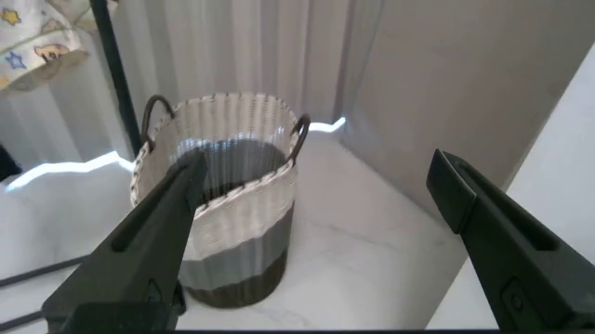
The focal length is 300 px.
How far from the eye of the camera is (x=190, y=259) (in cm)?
60.6

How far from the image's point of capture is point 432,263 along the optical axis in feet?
3.204

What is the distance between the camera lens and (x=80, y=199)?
1084mm

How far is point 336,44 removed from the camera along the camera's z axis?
4.844ft

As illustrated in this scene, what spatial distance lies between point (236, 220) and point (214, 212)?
2.56 inches

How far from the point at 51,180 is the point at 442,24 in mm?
1568

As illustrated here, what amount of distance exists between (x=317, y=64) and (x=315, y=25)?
0.183 m

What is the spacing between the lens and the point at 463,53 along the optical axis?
3.228ft

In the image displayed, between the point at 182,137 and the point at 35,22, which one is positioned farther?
the point at 182,137

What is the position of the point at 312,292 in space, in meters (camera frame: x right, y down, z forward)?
(0.048, 0.362, 0.860)

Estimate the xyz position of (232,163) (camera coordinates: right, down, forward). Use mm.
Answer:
(-205, -11, 976)

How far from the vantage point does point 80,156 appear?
4.031 ft

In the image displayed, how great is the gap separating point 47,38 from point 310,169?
0.988m

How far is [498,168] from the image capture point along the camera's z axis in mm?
930

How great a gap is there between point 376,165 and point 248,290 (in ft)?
2.834

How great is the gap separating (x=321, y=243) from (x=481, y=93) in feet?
2.329

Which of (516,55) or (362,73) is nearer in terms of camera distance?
(516,55)

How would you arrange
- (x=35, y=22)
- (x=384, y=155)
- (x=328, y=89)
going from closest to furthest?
1. (x=35, y=22)
2. (x=384, y=155)
3. (x=328, y=89)

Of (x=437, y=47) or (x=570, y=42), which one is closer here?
(x=570, y=42)

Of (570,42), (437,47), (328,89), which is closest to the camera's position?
(570,42)

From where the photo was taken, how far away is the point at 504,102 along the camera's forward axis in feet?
2.934

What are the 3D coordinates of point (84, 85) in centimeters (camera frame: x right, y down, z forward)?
(-79.7, -30.6, 111.3)

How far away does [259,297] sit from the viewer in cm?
81.3
